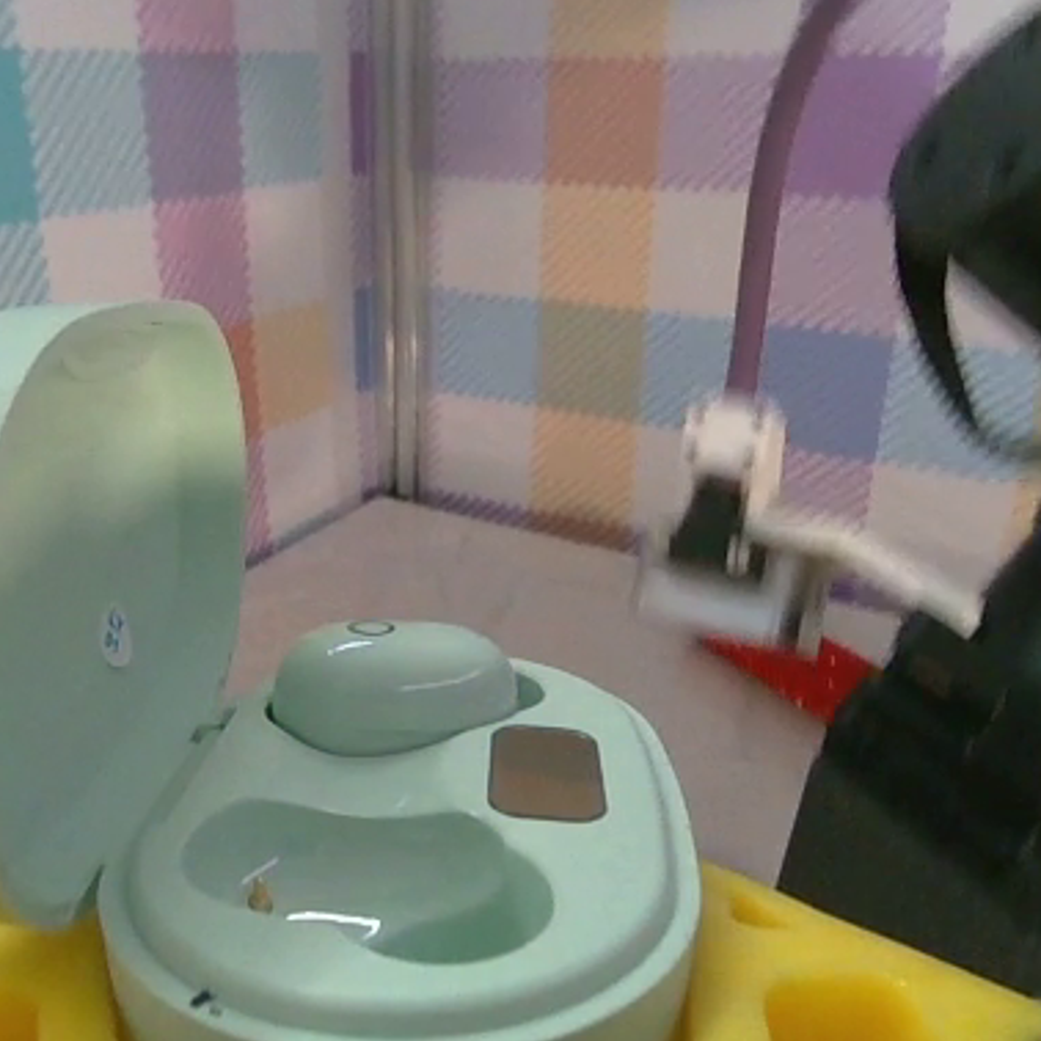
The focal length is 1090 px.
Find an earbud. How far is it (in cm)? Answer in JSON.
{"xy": [370, 687], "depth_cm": 8.5}
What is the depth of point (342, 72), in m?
0.81
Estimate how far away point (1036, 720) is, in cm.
18.9
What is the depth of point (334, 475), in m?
0.90
